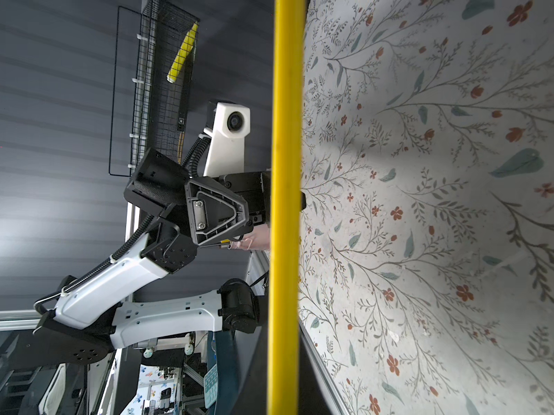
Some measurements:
From the lens, the spot at (255,39) is about 61.9 centimetres away.
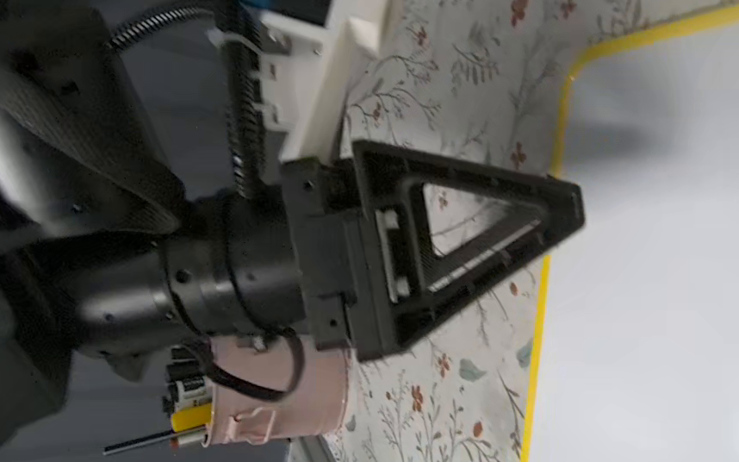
From the lens, the spot at (122,271) is about 23.2 centimetres away.
